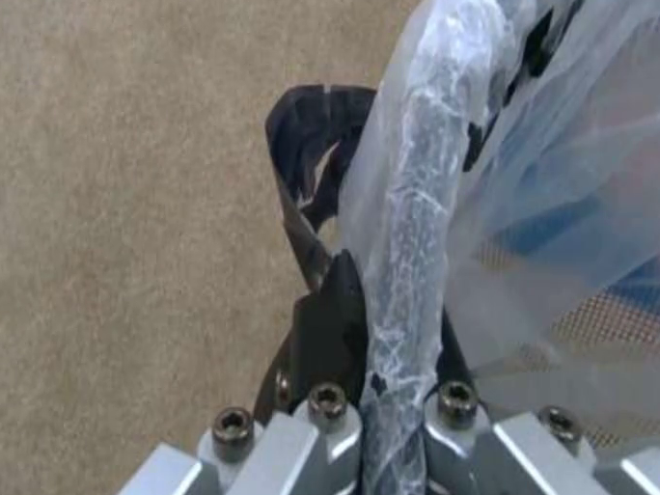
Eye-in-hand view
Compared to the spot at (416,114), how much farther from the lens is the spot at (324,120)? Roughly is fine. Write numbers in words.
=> six centimetres
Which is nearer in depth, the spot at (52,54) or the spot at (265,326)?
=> the spot at (265,326)
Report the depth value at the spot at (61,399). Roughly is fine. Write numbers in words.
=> thirty-nine centimetres
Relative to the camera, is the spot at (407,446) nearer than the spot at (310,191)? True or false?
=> true
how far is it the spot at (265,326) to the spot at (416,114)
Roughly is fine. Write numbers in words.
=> thirty-five centimetres
